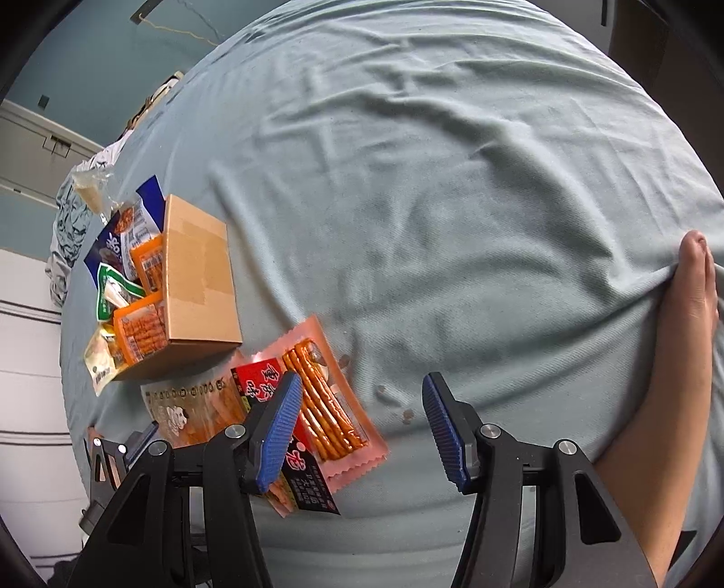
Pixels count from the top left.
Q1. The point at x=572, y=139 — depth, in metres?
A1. 0.173 m

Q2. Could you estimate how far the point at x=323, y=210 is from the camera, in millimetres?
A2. 240 mm

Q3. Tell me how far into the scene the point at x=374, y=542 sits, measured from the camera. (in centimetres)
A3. 18.6 cm

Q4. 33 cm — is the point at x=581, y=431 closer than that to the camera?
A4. yes

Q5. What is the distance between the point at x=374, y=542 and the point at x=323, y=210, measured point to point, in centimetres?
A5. 30.3 cm

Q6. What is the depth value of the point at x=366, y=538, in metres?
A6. 0.190 m

